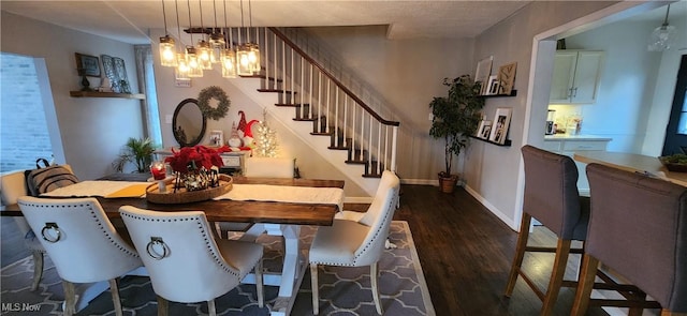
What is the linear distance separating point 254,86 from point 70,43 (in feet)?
8.69

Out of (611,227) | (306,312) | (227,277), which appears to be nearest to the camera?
(611,227)

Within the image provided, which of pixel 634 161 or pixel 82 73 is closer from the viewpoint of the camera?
pixel 634 161

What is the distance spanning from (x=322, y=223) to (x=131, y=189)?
155 centimetres

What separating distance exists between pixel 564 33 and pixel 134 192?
368 centimetres

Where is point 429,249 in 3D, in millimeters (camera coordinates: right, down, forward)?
(824, 870, 2881)

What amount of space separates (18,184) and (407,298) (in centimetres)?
283

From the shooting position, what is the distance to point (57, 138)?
13.2 feet

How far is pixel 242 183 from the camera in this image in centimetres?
240

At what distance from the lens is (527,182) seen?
6.51ft

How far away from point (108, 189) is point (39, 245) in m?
0.53

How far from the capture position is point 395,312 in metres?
2.02

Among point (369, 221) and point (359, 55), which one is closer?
point (369, 221)

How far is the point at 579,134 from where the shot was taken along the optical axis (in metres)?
4.43

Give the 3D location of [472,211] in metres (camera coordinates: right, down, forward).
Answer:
(1.67, 0.69, 3.89)

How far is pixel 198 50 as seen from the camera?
7.09ft

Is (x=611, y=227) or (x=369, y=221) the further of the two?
(x=369, y=221)

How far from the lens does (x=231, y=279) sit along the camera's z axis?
5.36 feet

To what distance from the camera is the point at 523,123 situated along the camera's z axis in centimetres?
314

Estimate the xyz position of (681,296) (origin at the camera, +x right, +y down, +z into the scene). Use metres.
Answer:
(1.22, 0.50, 1.09)

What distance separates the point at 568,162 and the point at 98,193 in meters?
2.93

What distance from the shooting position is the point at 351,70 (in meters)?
4.94

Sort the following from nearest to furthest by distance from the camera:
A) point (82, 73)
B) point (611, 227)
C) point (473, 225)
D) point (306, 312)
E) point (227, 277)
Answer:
point (611, 227), point (227, 277), point (306, 312), point (473, 225), point (82, 73)
